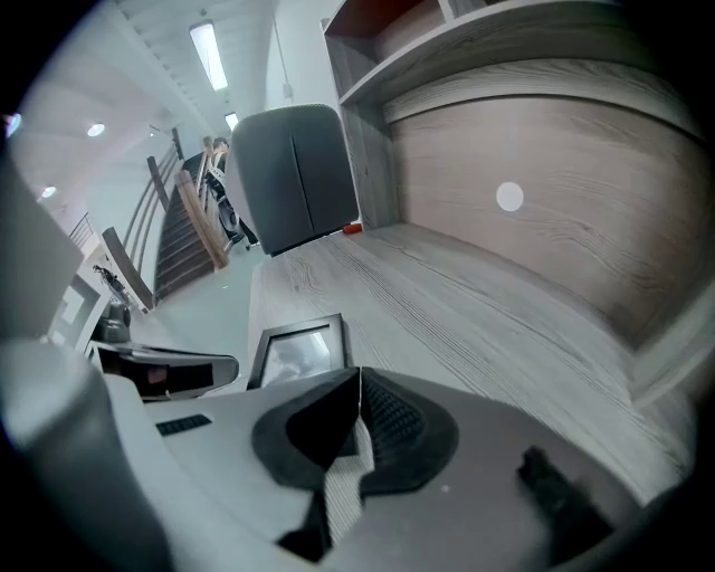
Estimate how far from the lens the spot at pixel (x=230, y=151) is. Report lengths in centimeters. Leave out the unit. 30
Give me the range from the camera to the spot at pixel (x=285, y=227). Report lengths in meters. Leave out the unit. 0.52
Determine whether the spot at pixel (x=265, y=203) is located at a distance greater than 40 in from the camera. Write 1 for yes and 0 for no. 0
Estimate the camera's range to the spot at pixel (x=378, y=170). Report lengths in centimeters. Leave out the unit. 39
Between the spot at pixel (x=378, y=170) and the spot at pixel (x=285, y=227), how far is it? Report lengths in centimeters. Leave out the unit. 34
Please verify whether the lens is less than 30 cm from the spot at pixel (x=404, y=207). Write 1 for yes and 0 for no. 0
